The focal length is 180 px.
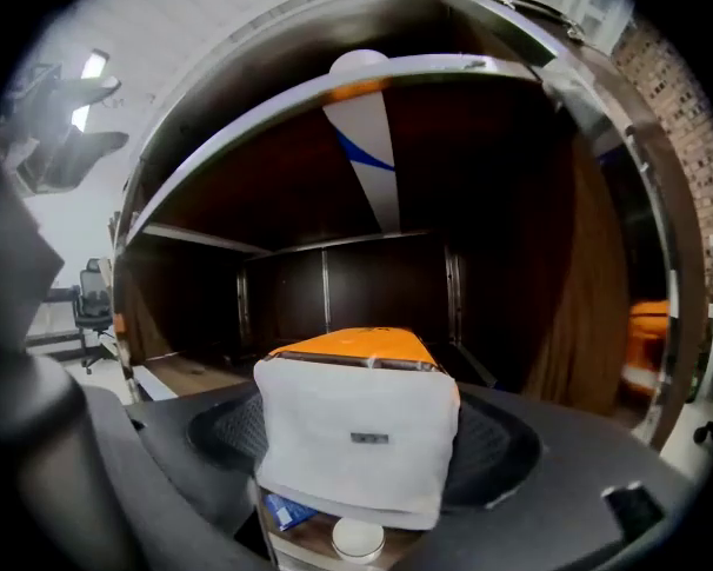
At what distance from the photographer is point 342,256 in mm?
541

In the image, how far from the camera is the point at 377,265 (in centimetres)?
51.9

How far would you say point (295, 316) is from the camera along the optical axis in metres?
0.597

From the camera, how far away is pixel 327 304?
1.854 feet

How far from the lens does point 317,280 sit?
22.36 inches

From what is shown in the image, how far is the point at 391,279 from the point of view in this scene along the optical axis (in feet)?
1.685

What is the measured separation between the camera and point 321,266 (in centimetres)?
56.0

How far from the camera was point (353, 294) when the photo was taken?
1.783 ft

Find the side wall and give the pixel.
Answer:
(591, 338)
